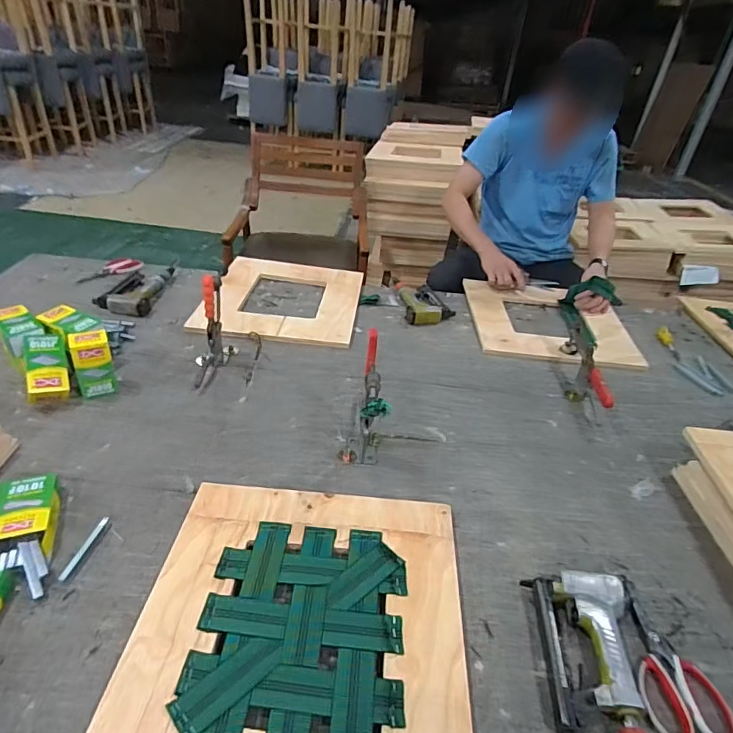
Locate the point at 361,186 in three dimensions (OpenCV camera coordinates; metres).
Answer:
(-0.021, -0.787, 2.101)

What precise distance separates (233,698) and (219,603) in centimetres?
11.3

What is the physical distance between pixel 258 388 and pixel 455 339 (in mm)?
531

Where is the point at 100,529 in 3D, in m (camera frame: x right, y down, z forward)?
(-0.386, 0.238, 0.700)

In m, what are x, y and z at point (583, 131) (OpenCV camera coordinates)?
(0.654, -0.709, 1.451)

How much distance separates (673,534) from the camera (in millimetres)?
779

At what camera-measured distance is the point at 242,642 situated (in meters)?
0.581

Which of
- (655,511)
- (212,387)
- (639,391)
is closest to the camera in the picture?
(655,511)

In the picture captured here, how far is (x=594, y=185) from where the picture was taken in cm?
155.6

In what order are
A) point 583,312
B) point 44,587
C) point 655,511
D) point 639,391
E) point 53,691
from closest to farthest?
point 53,691
point 44,587
point 655,511
point 639,391
point 583,312

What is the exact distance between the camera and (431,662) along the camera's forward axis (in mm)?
579

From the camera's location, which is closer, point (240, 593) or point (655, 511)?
point (240, 593)

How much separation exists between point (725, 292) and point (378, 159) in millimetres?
1714

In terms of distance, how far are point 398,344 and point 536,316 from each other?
455mm

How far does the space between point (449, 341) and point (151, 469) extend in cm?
75.9

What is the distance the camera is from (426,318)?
128.5 cm

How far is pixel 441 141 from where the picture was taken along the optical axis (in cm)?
232.0

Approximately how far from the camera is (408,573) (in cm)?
67.2

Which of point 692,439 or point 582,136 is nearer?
point 692,439

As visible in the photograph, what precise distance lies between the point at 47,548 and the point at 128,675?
23.5cm

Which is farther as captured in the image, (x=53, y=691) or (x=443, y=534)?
(x=443, y=534)

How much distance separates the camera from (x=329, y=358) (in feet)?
3.706

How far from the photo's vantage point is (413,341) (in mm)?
1210
